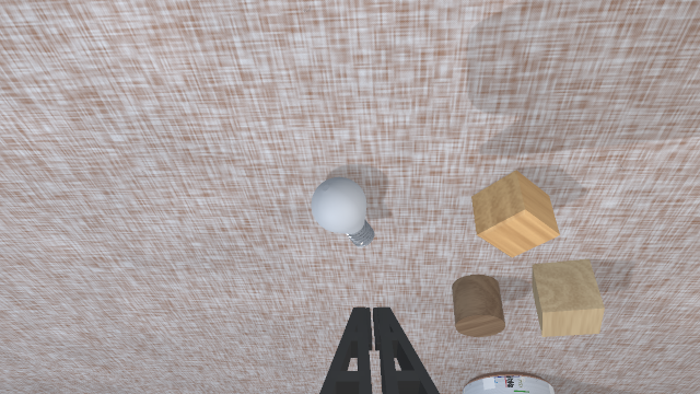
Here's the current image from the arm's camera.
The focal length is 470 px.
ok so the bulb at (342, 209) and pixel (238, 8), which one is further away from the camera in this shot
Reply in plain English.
Measured from the camera, the farther of the bulb at (342, 209) and pixel (238, 8) is the bulb at (342, 209).

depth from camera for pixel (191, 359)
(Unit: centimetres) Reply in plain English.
The distance between the camera and pixel (191, 359) comes out to 40.5 cm.

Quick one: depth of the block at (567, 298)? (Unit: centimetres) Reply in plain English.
The block at (567, 298) sits 24.4 cm from the camera.

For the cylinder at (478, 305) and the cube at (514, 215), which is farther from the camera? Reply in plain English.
Of the pair the cylinder at (478, 305) and the cube at (514, 215), the one farther out is the cylinder.

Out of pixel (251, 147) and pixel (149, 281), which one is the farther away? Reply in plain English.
Seen from the camera, of pixel (251, 147) and pixel (149, 281) the further one is pixel (149, 281).

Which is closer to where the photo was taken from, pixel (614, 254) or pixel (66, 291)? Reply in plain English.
Comparing how far pixel (614, 254) and pixel (66, 291) are from the camera, the nearer is pixel (614, 254).

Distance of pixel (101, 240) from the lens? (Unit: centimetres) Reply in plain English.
From the viewpoint of this photo, pixel (101, 240) is 27.3 cm away.

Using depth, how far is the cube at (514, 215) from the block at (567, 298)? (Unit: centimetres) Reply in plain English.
Taking depth into account, the cube at (514, 215) and the block at (567, 298) are 8.0 cm apart.

